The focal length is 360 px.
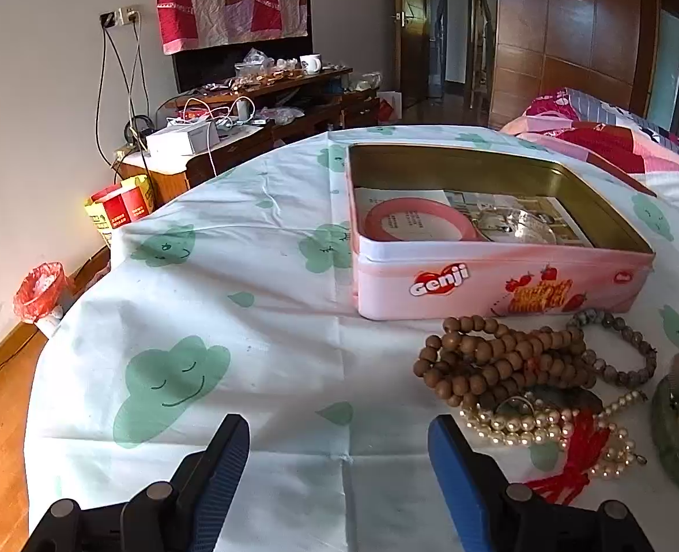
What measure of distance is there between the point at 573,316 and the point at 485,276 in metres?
0.072

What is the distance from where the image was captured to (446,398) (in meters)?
0.130

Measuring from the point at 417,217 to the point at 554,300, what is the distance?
0.403ft

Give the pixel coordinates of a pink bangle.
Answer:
(420, 220)

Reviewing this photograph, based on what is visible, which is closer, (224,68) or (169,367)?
(169,367)

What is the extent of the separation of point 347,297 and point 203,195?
0.181 m

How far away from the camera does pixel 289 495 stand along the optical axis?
4.08 inches

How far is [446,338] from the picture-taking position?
0.463 feet

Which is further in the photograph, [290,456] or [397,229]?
[397,229]

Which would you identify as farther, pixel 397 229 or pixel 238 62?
pixel 238 62

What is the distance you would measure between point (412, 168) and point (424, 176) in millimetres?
13

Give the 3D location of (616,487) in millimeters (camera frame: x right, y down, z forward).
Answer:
(123, 85, 98)

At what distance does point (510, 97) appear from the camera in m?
2.508

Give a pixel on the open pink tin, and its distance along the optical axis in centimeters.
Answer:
(501,284), 16.9 centimeters

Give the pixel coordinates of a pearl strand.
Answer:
[541, 428]

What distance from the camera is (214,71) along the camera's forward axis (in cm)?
130.3

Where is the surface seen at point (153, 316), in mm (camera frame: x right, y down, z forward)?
(-100, 19, 172)

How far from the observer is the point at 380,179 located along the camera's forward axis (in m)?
0.292

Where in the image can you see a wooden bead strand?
(501,359)

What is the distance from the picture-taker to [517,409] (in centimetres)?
13.4

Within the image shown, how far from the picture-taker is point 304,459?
0.116 meters

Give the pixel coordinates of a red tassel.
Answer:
[573, 462]

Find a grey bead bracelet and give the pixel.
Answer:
(622, 347)
